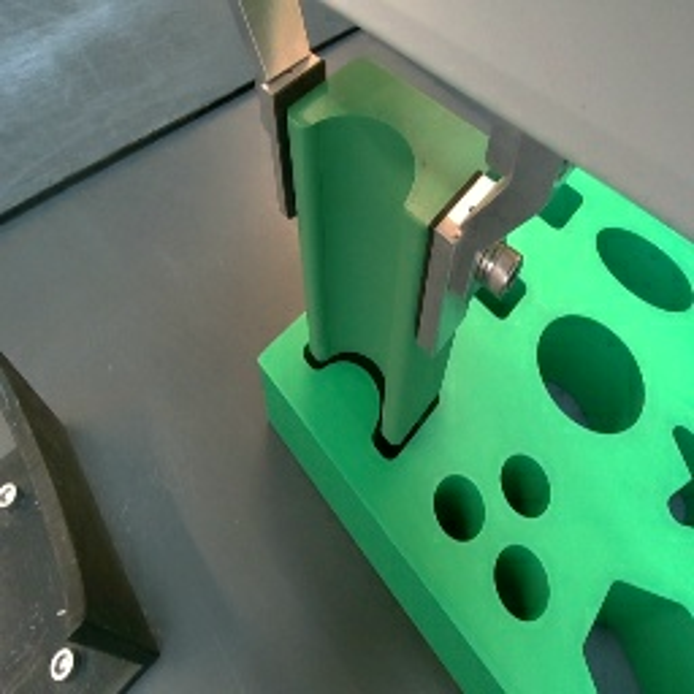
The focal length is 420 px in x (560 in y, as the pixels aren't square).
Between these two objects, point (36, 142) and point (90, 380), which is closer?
point (90, 380)

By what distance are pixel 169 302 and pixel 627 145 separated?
275 mm

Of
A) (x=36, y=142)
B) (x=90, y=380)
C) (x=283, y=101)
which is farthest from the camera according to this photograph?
(x=36, y=142)

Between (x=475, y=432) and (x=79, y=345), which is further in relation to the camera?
(x=79, y=345)

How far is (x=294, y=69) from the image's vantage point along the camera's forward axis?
13.8 centimetres

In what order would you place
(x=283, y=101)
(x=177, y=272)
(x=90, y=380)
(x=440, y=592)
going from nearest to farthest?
(x=283, y=101), (x=440, y=592), (x=90, y=380), (x=177, y=272)

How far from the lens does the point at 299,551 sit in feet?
0.724

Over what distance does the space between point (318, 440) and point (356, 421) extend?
1.9 centimetres

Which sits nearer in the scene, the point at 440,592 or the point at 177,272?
the point at 440,592

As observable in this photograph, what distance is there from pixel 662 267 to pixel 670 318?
0.122 feet

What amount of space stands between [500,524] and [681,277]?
6.76 inches

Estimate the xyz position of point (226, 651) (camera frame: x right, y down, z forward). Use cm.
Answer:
(-5.4, 10.9, 20.0)

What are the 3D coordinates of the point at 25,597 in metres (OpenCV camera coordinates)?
(-0.151, 0.091, 0.202)

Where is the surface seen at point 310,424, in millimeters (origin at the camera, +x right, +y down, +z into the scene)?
(-13, 27, 198)

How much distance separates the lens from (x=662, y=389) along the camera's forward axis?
211mm

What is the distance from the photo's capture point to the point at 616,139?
6.5 cm

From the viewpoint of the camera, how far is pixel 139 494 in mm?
231

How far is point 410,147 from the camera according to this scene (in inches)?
4.87

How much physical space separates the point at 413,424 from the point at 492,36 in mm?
131

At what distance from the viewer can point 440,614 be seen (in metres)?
0.171

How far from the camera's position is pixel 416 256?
0.117m

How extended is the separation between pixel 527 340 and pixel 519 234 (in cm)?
5.9

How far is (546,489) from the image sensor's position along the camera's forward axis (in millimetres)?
190
